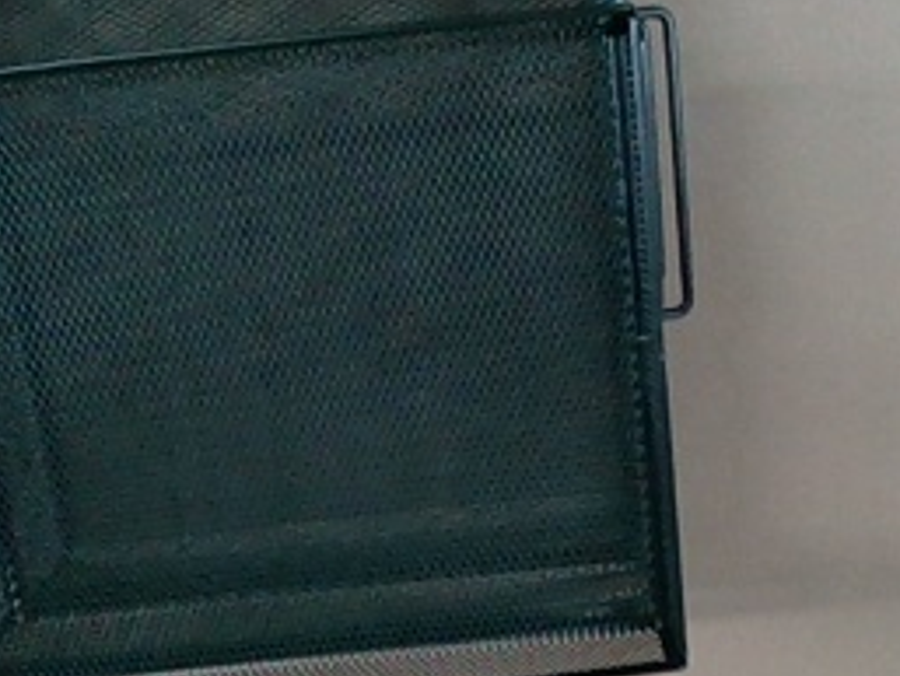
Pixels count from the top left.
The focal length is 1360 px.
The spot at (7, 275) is 0.021 m above the tabletop.
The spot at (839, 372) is 0.000 m above the tabletop.
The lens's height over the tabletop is 0.537 m.
